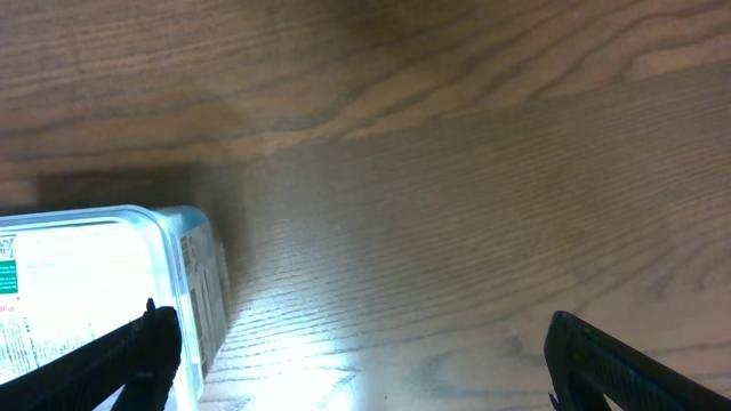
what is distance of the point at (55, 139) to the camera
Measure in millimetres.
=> The camera is 262 millimetres from the point at (55, 139).
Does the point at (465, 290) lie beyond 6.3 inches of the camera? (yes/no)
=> Yes.
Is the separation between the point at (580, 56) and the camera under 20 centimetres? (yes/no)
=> No.
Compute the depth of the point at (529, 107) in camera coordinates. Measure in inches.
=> About 11.0 inches from the camera.
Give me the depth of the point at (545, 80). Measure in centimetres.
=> The camera is 27.7 centimetres from the point at (545, 80).
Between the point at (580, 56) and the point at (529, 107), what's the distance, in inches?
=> That's roughly 2.1 inches.
